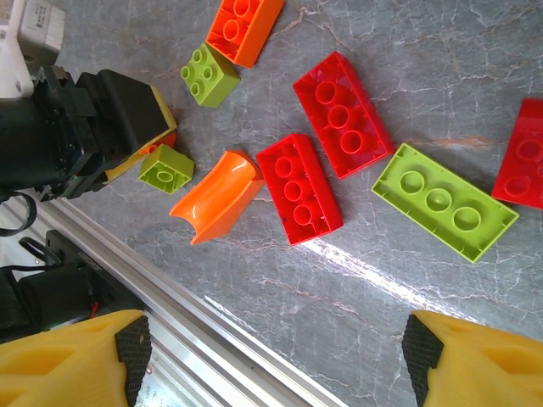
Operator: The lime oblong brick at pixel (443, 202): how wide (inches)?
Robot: 1.2 in.
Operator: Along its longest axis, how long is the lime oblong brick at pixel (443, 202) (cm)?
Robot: 6.4 cm.
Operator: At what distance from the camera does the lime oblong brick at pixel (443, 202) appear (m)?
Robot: 0.172 m.
